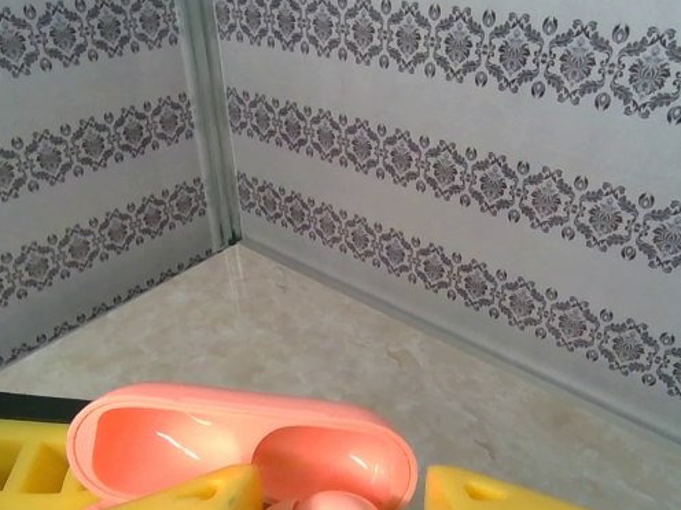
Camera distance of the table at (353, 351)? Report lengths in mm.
666

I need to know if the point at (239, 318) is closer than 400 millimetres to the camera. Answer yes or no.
no

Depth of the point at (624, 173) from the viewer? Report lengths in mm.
499

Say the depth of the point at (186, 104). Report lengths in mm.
808

